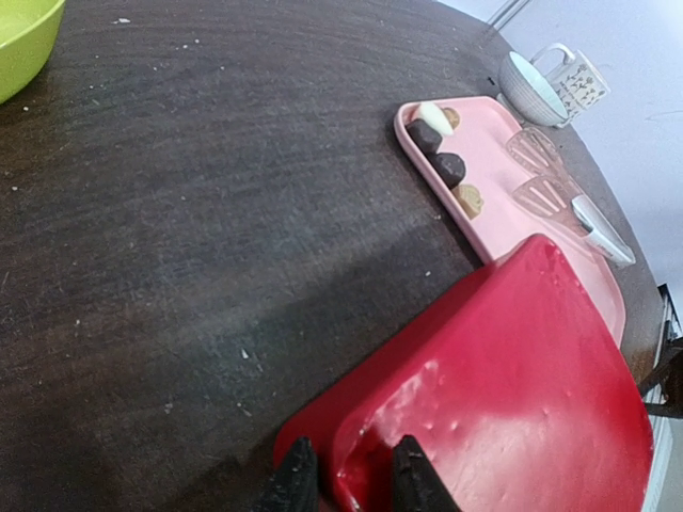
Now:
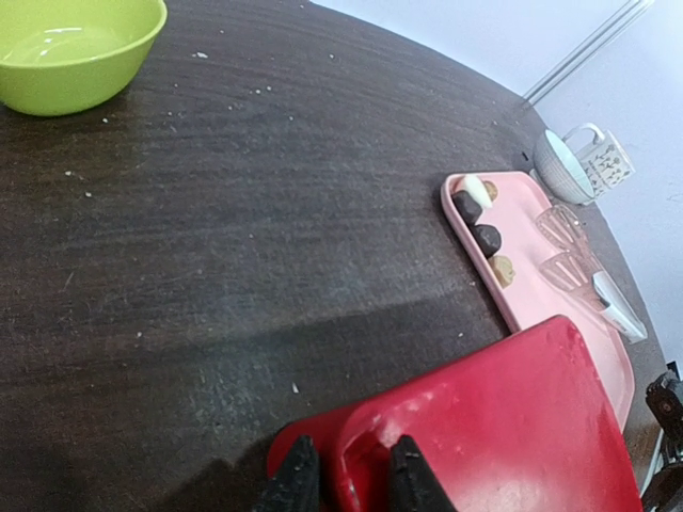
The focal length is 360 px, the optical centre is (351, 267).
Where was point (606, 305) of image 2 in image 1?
[589, 230]
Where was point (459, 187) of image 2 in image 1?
[414, 116]
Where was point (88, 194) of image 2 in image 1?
[14, 188]
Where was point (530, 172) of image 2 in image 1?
[498, 96]
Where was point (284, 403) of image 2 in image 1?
[234, 371]
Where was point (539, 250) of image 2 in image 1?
[511, 176]
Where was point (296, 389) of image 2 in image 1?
[245, 355]
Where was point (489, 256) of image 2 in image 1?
[452, 186]
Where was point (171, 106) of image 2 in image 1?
[92, 79]
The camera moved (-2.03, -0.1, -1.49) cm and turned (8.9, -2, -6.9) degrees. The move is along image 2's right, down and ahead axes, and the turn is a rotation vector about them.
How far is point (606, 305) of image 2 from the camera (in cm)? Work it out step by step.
Match in image 1: (589, 230)
Lens distortion: too large to triangulate
Depth by eye ≈ 32.8 cm
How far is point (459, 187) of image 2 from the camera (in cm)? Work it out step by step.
Match in image 1: (414, 116)
Lens distortion: too large to triangulate
Depth by eye ≈ 28.6 cm
